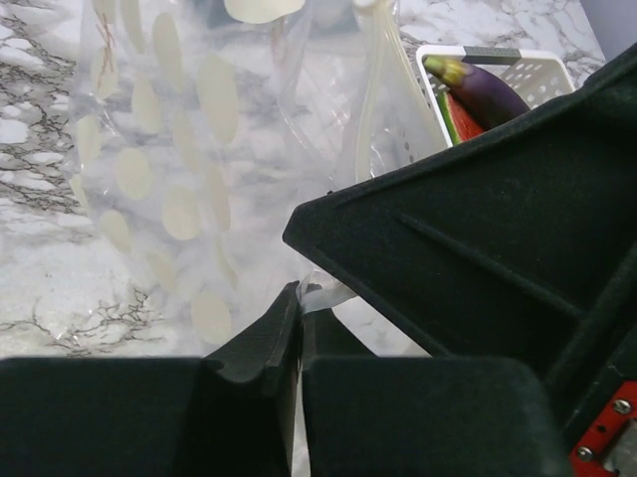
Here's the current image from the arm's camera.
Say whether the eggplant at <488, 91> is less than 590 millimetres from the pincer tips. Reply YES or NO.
YES
